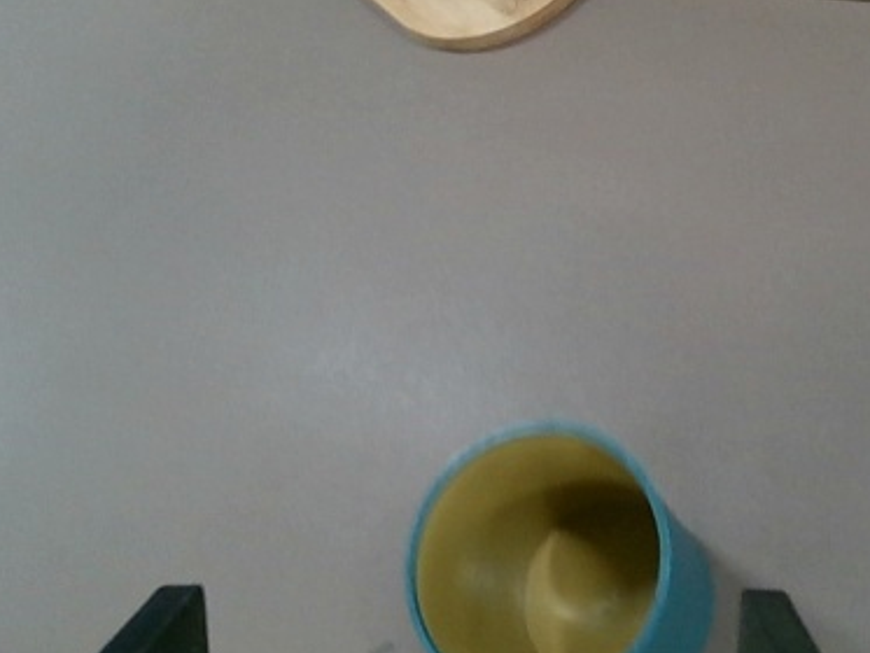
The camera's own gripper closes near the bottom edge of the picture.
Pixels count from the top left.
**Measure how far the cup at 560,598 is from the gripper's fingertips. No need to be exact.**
The fingertips are 0.20 meters from the cup at 560,598.

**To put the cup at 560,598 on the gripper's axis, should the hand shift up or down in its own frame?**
To aim directly at the cup at 560,598, the end effector must shift, in its own frame, down.

